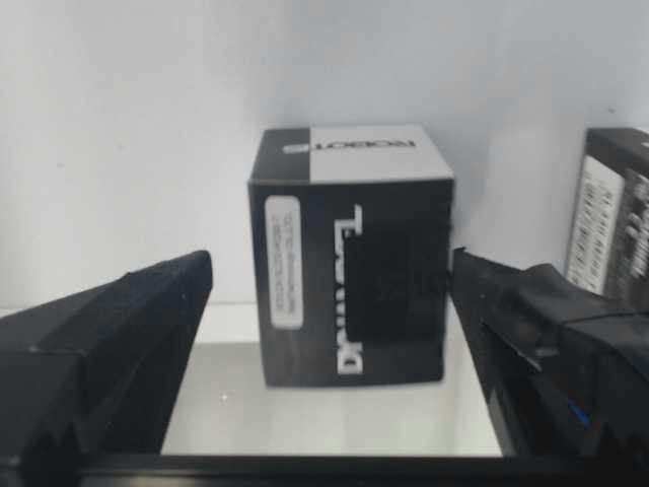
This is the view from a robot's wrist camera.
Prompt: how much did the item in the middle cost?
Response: Can't tell its price from the photo.

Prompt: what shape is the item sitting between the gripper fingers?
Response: roughly a cube

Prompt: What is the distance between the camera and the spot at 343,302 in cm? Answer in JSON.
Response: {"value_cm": 16.4}

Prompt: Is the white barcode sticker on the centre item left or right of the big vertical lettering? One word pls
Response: Left

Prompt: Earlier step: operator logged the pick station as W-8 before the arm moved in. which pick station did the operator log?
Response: station W-8

